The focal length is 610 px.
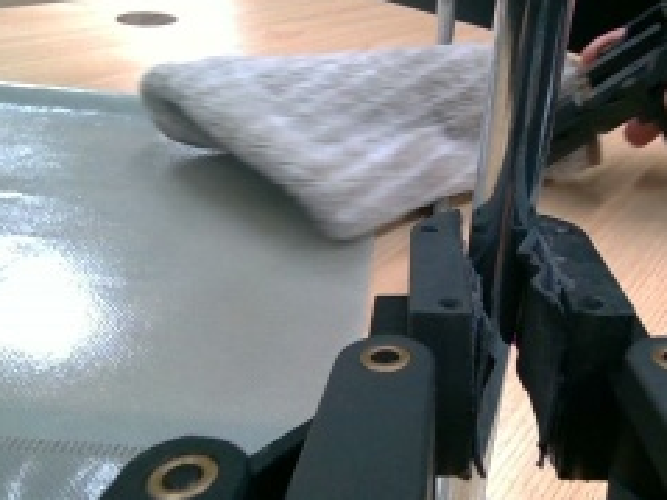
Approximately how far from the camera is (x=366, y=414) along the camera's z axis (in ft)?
0.211

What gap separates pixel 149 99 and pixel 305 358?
0.158m

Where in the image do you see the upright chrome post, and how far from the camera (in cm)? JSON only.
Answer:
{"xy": [526, 101], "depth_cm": 8.2}

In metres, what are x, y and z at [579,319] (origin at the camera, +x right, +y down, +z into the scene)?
(0.031, 0.009, 0.072)

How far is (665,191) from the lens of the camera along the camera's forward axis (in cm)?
31.6

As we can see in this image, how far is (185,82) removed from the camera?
11.30 inches

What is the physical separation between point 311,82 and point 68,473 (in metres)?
0.199

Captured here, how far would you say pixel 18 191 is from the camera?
0.300m

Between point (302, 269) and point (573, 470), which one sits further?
point (302, 269)

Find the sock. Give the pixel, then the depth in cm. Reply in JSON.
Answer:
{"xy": [330, 132], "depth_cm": 28.0}

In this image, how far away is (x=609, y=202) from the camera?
0.993ft

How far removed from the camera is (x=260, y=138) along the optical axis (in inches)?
10.55

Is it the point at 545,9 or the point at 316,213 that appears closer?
the point at 545,9

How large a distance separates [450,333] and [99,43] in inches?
18.92

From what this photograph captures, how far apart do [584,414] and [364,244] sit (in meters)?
0.195

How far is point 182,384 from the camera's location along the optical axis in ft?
0.661

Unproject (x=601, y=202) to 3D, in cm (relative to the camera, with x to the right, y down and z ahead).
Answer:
(14.1, -2.5, 30.2)

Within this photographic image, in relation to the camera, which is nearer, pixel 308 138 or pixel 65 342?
pixel 65 342

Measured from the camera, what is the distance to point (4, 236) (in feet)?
0.885
